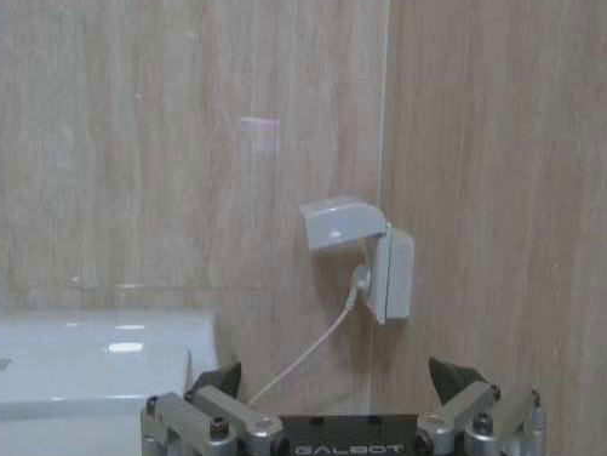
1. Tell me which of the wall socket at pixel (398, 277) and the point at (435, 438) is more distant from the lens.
wall socket at pixel (398, 277)
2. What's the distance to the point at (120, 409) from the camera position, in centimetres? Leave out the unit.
29
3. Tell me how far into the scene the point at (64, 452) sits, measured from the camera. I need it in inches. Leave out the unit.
10
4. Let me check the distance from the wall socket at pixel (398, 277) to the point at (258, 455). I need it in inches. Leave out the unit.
15
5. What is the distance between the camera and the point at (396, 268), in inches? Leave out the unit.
18
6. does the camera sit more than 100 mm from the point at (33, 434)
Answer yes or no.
Yes
